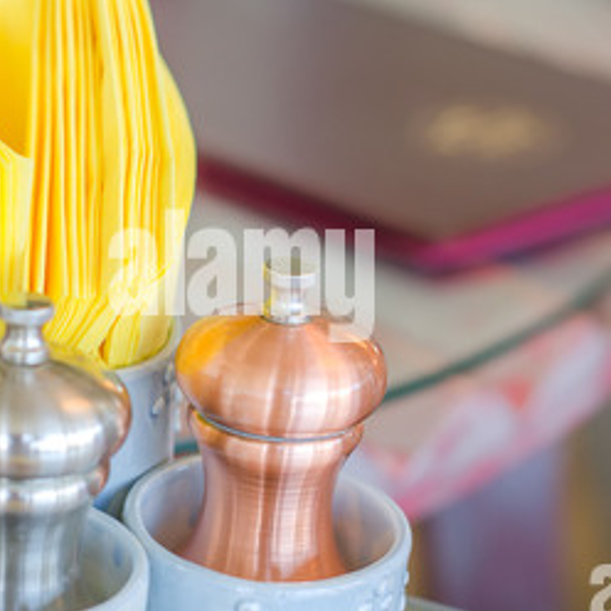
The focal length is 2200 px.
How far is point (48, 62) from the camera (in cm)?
62.2
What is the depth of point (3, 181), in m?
0.581
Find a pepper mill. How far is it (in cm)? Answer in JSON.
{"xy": [16, 466], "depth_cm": 53.4}
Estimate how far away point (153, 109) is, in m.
0.617
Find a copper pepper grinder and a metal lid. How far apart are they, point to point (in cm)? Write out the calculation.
Copper pepper grinder: at (274, 429), depth ≈ 56.8 cm
Metal lid: at (20, 405), depth ≈ 53.5 cm
Difference in the image plane ≈ 6.3 cm
Depth difference = 56.8 - 53.5 = 3.3 cm
Distance = √(difference in the image plane² + depth difference²) = √(6.3² + 3.3²) = 7.1 cm
